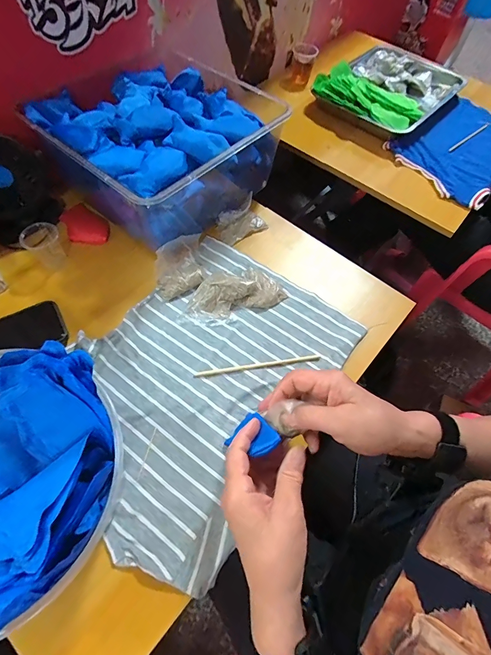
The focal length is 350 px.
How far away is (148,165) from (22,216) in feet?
0.749

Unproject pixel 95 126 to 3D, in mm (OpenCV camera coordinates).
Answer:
(-214, -287, 495)

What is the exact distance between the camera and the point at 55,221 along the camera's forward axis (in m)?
0.566

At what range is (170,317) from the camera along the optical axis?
49.0 cm

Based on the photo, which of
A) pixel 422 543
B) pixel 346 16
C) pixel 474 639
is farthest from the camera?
pixel 346 16

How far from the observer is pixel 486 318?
0.816 m

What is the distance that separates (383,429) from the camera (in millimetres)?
309

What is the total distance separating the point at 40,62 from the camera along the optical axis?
1.597 ft

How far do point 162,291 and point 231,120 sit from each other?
27.2 cm

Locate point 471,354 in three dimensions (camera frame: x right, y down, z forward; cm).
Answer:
(73.8, 8.9, 112.7)

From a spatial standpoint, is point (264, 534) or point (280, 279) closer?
point (264, 534)

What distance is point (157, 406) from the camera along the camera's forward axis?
0.427 meters

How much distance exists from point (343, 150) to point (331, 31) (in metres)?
0.528

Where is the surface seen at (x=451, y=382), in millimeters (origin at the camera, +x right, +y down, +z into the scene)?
(627, 166, 1053)

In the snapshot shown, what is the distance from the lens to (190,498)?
37.9cm

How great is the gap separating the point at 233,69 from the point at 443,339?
38.65 inches

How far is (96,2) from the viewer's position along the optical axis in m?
0.500

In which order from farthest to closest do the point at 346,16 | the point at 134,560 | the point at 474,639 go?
the point at 346,16 → the point at 134,560 → the point at 474,639

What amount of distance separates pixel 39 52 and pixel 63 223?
0.231m

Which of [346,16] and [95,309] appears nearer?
[95,309]

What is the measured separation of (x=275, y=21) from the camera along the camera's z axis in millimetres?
808

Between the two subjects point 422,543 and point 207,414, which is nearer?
point 422,543

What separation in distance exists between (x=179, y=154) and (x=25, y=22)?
0.260 m
